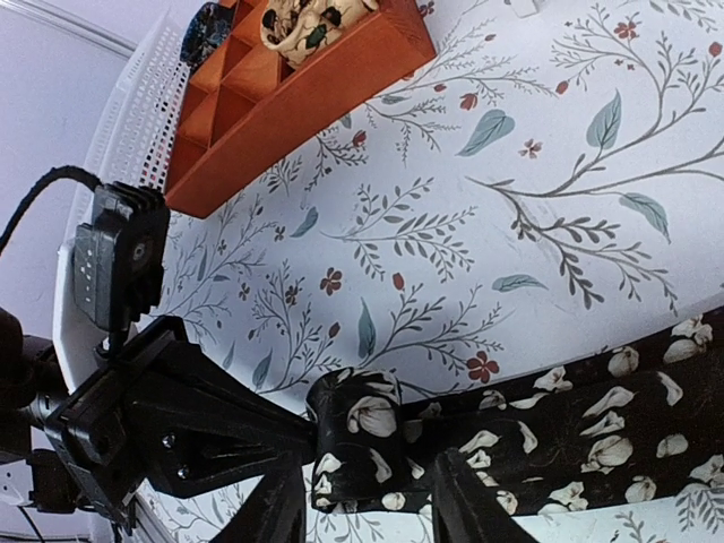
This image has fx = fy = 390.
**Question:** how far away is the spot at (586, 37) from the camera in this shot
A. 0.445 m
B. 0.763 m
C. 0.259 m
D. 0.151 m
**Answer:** D

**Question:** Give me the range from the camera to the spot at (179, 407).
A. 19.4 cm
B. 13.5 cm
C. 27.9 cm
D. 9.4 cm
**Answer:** B

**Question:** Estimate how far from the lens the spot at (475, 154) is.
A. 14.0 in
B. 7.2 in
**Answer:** B

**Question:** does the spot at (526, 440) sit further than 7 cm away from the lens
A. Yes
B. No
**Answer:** A

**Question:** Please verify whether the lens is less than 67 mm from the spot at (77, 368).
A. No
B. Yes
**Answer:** A

